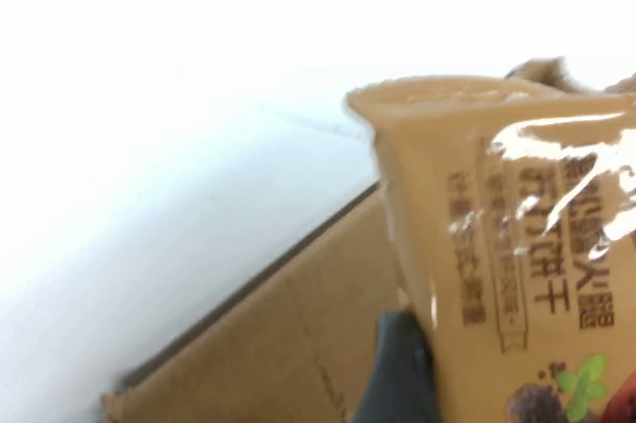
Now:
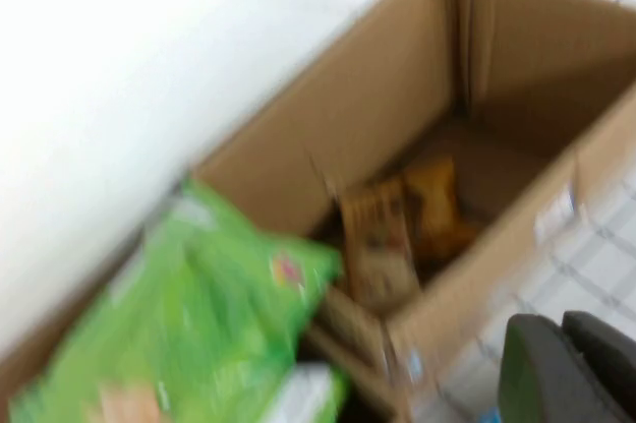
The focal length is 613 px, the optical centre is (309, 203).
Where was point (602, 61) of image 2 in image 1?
out of view
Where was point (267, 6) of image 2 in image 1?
[287, 186]
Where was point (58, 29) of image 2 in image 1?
out of view
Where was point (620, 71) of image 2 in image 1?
out of view
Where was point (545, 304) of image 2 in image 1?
out of view
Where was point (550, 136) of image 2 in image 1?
out of view
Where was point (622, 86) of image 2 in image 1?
out of view
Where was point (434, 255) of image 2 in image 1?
out of view
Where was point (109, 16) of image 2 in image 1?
out of view
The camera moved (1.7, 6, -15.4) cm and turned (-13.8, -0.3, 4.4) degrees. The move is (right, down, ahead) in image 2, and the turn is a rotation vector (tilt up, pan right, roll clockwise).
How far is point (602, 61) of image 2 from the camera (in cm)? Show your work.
Same point in image 1: out of view, so can't triangulate
Estimated depth ≈ 42.8 cm
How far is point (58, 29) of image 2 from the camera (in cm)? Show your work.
Same point in image 1: out of view, so can't triangulate
Estimated depth ≈ 28.7 cm
